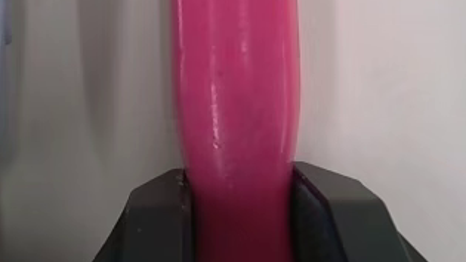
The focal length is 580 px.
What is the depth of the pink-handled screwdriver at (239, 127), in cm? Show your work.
True span: about 1.8 cm
Opposite edges: (181, 130), (296, 125)
Apparent span = sqrt((296 - 181)^2 + (130 - 125)^2) = 115 px
Distance from the camera = focal length * true span / apparent span = 580 * 1.8 / 115 = 9.1 cm
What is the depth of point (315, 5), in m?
0.11
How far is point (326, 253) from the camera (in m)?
0.07
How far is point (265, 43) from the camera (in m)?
0.09
